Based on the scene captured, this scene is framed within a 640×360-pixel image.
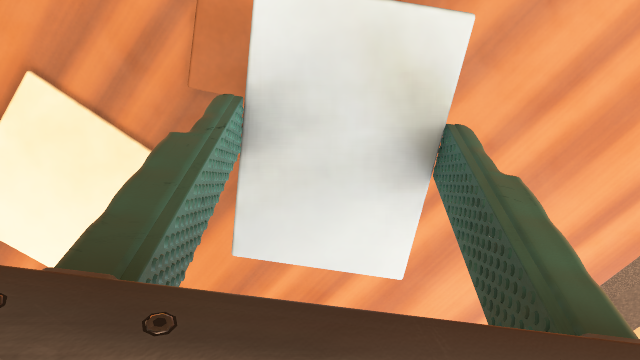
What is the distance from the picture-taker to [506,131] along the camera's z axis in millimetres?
325

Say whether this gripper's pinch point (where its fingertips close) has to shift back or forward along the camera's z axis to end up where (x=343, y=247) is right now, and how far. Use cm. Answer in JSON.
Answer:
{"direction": "forward", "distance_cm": 2.0}

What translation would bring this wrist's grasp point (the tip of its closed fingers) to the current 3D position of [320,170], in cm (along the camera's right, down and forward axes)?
(-0.8, 1.4, 0.4)

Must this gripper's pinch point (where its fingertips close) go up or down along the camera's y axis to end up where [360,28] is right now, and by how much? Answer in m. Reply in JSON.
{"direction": "up", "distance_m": 0.038}

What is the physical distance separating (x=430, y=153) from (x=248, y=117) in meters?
0.07

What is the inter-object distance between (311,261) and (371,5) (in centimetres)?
11.3

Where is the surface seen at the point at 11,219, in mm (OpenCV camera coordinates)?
(-216, 28, 355)

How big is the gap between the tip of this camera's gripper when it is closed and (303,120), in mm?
17

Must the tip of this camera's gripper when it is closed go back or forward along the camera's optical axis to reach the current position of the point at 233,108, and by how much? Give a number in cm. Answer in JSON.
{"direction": "back", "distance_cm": 2.1}

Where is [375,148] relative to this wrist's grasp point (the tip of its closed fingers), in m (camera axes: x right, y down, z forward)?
(0.014, 0.005, -0.002)

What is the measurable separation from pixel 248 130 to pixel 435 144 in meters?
0.07

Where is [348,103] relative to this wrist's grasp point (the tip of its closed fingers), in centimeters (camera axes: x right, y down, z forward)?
(0.3, -1.2, -1.0)

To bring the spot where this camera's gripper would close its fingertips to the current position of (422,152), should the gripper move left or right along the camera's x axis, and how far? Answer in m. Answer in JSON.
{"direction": "right", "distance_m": 0.033}

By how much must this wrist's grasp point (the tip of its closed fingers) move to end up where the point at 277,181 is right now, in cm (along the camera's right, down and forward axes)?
(-2.6, 1.8, 0.6)

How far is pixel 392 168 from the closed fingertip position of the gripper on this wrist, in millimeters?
25

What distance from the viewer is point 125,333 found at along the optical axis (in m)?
0.07

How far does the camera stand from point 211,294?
0.08 meters

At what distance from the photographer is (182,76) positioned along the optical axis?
12.26 inches

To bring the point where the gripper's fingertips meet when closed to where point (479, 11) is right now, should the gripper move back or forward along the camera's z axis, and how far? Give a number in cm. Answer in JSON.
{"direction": "forward", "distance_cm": 8.4}

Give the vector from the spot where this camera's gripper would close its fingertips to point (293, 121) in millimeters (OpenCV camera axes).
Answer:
(-19, -6, -6)
